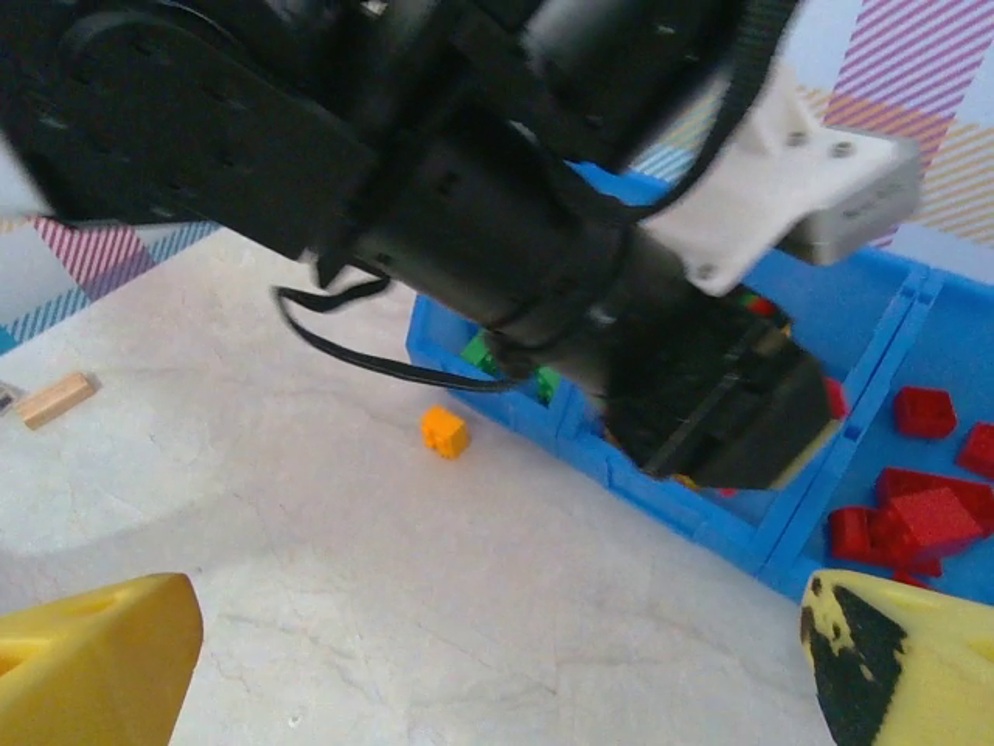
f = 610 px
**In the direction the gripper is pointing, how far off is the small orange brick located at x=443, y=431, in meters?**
approximately 0.335 meters

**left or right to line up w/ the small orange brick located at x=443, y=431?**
left

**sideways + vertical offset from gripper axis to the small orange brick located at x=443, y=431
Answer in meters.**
left 0.039 meters, down 0.174 meters

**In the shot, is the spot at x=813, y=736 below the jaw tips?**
yes

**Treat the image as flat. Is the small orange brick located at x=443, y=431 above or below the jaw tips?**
above

